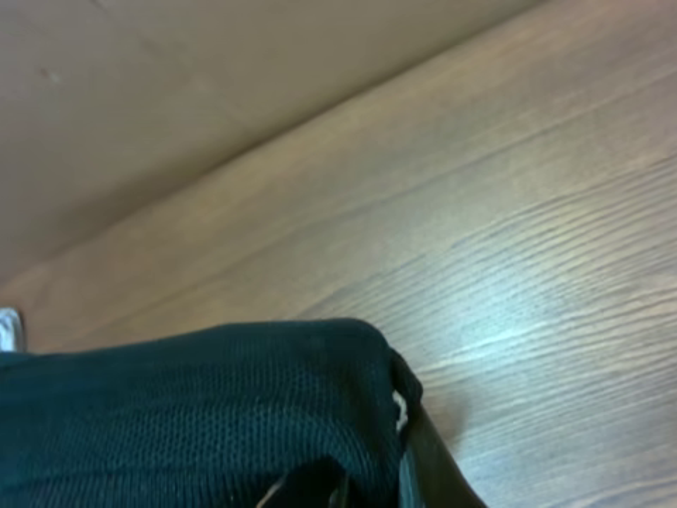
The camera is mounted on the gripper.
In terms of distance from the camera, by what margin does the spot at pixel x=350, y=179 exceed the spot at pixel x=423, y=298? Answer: 86 mm
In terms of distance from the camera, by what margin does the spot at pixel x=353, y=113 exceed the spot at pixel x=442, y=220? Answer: 98 mm
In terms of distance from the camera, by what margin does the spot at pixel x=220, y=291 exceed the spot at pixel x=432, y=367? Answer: 146 mm
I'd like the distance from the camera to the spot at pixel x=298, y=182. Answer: 643 mm
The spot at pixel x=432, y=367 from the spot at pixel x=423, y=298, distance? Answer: 78 mm
